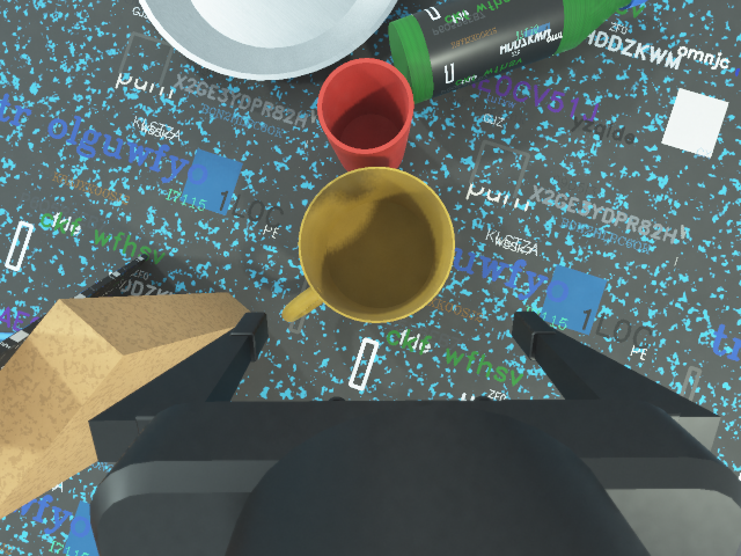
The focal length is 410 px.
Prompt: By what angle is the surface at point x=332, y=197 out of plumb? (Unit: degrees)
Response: 1

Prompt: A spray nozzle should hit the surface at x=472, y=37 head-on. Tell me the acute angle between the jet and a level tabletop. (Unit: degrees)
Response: 66

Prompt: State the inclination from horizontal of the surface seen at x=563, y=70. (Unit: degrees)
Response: 0

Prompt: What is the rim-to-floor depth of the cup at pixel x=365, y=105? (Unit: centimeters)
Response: 7.0

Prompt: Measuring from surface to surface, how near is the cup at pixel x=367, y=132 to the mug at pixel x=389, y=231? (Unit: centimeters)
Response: 1.1

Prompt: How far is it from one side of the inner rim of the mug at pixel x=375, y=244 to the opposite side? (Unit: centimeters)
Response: 9.0

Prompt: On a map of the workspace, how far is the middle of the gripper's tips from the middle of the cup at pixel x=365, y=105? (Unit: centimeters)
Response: 12.8

